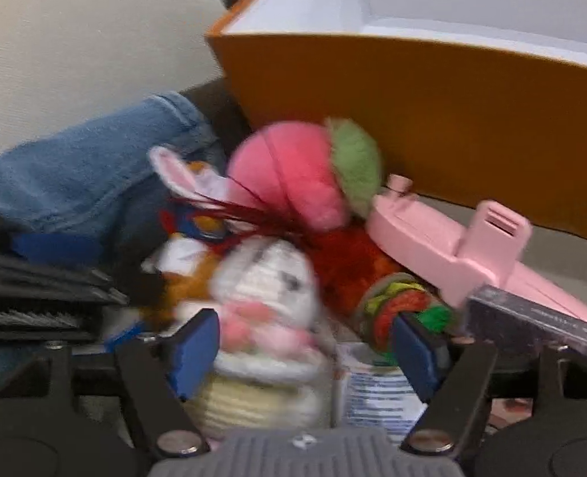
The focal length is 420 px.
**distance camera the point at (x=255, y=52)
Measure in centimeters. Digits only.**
23.5

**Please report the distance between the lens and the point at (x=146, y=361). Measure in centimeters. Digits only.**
8.4

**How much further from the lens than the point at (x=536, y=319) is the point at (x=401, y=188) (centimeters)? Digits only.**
8.2

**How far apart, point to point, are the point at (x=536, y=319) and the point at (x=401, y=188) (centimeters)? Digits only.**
10.7

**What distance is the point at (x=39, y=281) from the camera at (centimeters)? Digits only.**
19.8

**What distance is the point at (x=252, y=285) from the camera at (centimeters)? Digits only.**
18.7

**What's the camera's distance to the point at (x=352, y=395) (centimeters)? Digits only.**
20.0

